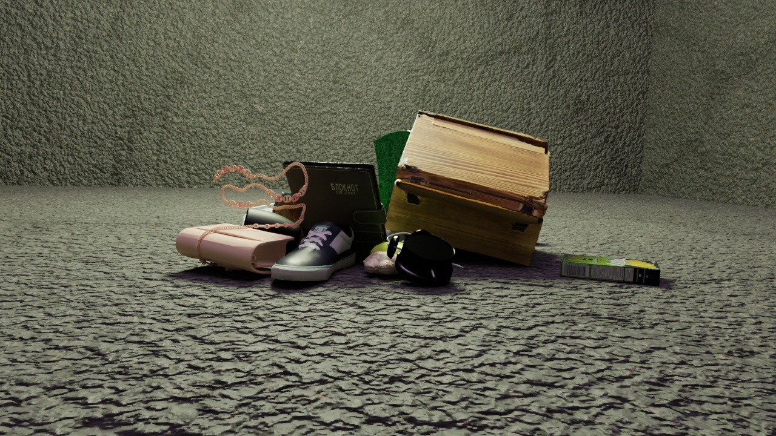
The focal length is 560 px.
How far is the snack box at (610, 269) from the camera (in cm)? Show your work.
Endpoints: (560, 264), (660, 274)
Real span ≈ 16.6 cm
Span in pixels = √((660 - 560)² + (274 - 264)²) = 100 px
Depth = focal length · real span / span in pixels = 560 · 16.6 / 100 = 93.0 cm
